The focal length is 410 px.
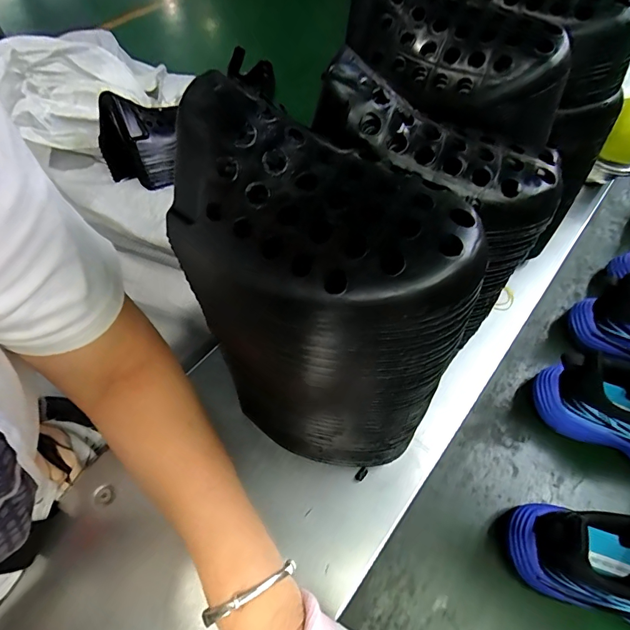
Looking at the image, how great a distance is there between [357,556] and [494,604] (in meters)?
0.120

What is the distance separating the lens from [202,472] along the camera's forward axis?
0.275 m

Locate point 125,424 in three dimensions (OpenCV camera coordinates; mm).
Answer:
(-130, 76, 281)

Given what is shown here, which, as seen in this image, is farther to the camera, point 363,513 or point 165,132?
point 165,132

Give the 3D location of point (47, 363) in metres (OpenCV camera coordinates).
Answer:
(-0.179, 0.032, 0.273)

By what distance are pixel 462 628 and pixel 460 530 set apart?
0.236 ft

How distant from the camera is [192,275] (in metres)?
0.228

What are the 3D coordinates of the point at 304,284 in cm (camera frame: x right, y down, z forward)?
(-0.5, -1.3, 17.4)

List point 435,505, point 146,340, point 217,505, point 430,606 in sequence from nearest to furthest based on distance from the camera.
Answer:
1. point 217,505
2. point 146,340
3. point 430,606
4. point 435,505

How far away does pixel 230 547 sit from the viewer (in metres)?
0.257

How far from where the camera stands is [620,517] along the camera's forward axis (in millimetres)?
315

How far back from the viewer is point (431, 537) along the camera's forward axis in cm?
36.5

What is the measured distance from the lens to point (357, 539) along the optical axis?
1.155 ft

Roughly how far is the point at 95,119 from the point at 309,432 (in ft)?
1.684

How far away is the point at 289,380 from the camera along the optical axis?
0.807ft

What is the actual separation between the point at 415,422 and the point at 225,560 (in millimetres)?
151

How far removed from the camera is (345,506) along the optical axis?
14.13 inches

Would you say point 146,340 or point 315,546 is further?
point 315,546

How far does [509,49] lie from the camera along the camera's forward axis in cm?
27.0

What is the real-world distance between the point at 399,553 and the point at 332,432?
150mm

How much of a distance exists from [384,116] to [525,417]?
13.96 inches

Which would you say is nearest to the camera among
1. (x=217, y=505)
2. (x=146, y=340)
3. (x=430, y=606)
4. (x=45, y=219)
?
(x=45, y=219)

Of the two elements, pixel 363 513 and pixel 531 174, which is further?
pixel 363 513
